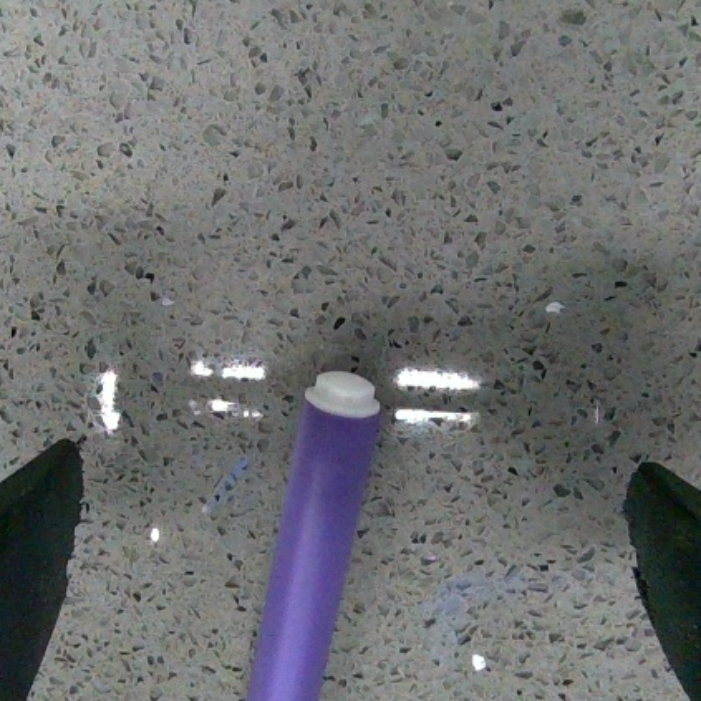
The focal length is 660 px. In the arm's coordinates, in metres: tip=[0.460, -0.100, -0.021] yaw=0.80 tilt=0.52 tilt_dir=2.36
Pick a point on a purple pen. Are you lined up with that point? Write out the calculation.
Purple pen: at (317, 547)
Where the gripper would land: (336, 439)
Offset right in the picture: about -0.003 m
Offset up in the picture: about -0.021 m
Picture right, in the arm's axes = (cos(yaw), sin(yaw)) = (cos(0.80), sin(0.80)) = (0.697, 0.717)
Picture up, in the arm's axes = (-sin(yaw), cos(yaw)) = (-0.717, 0.697)
Move = offset right * picture right + offset up * picture up = -0.003 * (0.697, 0.717) + (-0.021) * (-0.717, 0.697) = (0.013, -0.017) m
Goal = tip + move = (0.460, -0.100) + (0.013, -0.017) = (0.473, -0.117) m
Length of the move = sqrt(0.013^2 + (-0.017)^2) = 0.021 m
Lined up (within 0.02 m)? 0.021 >= 0.02, so no
